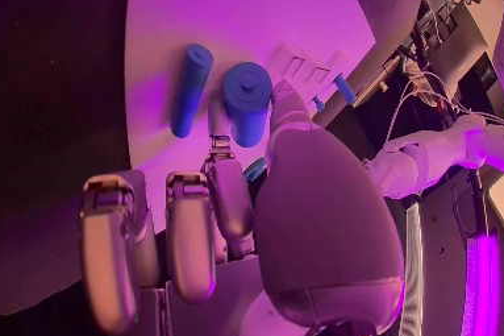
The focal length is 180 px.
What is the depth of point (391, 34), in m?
0.32
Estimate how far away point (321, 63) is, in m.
0.16
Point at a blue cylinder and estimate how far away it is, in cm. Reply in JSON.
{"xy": [198, 62], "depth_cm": 7.6}
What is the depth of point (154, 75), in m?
0.08
